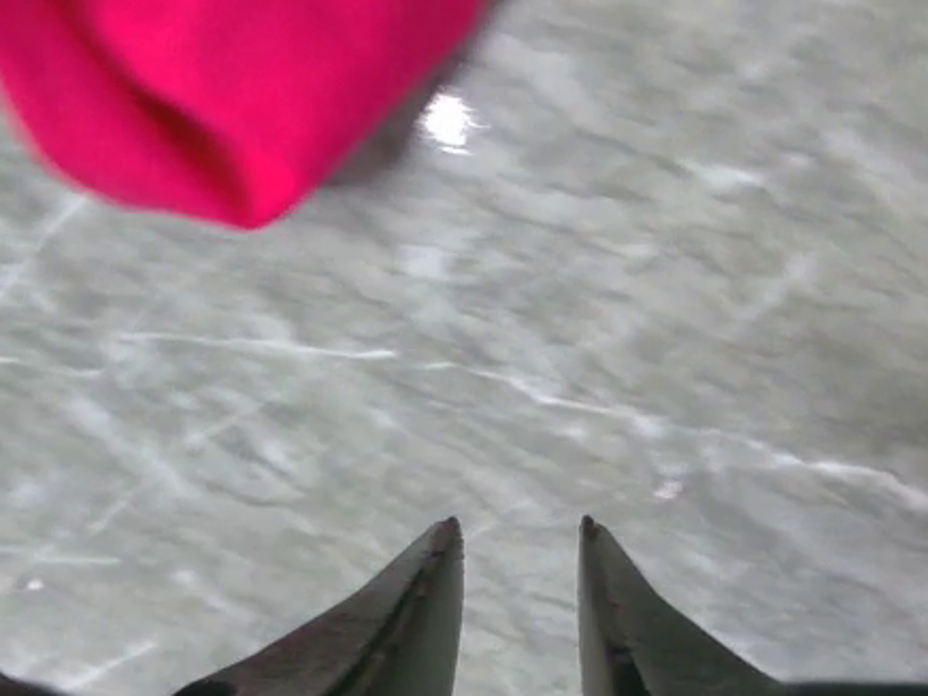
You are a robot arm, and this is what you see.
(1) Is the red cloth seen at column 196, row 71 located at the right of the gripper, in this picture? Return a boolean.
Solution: false
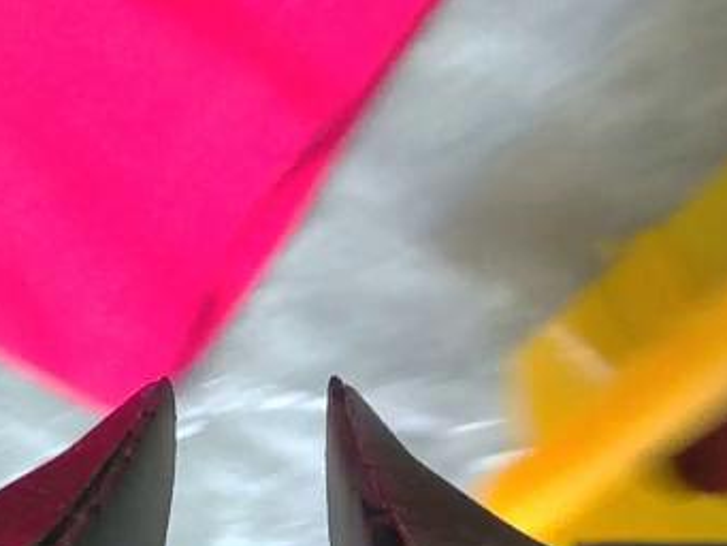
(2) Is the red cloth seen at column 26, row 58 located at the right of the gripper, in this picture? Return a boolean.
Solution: false
